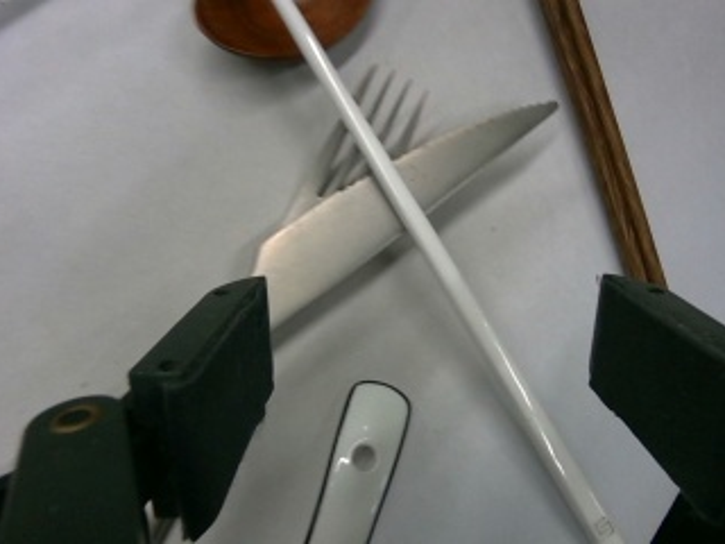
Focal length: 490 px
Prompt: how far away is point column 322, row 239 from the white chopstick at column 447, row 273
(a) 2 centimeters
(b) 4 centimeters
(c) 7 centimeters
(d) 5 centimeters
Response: b

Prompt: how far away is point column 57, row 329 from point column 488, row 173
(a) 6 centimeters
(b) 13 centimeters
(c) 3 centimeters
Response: b

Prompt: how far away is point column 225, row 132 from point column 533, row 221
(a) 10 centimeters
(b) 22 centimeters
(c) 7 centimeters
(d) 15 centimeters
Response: a

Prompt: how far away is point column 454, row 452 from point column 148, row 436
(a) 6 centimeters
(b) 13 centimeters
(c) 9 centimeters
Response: c

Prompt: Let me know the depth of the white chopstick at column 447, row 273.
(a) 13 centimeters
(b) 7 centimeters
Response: a

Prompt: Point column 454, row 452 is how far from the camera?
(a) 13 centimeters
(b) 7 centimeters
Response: a

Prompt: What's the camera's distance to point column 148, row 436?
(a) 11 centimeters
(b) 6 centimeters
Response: b

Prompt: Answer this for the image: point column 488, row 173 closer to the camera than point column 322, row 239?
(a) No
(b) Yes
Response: a

